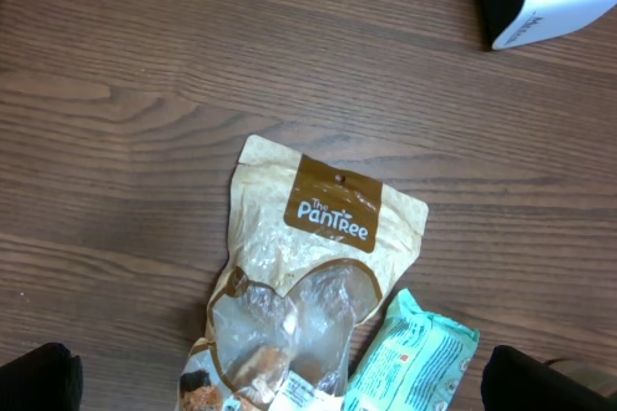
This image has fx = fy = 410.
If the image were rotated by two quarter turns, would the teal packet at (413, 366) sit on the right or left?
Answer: Left
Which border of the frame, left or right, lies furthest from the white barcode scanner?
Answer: Left
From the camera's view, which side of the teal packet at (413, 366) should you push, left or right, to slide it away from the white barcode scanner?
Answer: Right
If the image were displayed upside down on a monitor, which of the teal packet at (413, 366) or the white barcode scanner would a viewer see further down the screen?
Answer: The white barcode scanner
